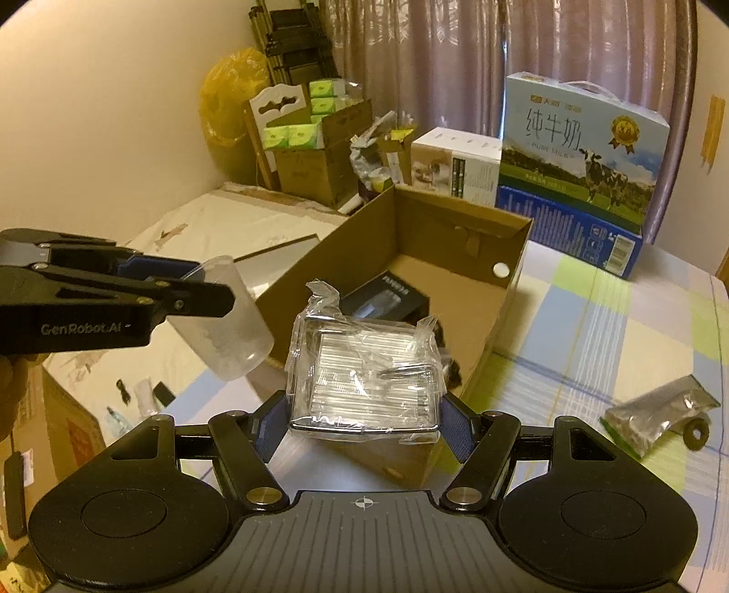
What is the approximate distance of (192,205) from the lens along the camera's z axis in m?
1.468

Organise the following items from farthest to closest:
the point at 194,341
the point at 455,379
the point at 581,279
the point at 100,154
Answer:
the point at 100,154
the point at 581,279
the point at 455,379
the point at 194,341

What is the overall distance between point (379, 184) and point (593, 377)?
1.008 metres

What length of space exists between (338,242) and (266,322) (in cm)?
13.5

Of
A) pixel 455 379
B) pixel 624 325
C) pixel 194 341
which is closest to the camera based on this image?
pixel 194 341

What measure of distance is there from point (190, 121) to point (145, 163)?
292mm

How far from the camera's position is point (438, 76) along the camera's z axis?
1.324 meters

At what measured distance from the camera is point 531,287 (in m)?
0.487

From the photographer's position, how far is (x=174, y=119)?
3.962 feet

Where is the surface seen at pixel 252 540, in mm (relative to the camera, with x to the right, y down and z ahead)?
(-18, 36, 45)

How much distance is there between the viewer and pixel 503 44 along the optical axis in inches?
39.70

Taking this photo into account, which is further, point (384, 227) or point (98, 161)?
point (98, 161)

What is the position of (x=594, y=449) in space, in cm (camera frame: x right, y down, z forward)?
(5.9, 3.4, 6.7)

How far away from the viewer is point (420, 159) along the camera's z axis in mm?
608

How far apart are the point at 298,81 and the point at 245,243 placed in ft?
3.482

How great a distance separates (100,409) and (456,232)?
0.954 meters

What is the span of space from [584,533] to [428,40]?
5.925 ft

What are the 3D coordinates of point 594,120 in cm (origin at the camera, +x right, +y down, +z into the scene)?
(34.2, -28.9, 35.5)

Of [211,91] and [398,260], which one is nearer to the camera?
[398,260]

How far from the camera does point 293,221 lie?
121.2 cm

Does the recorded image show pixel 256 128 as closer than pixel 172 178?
Yes

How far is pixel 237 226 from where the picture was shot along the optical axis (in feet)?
4.075

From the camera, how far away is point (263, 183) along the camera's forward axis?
1.442 metres
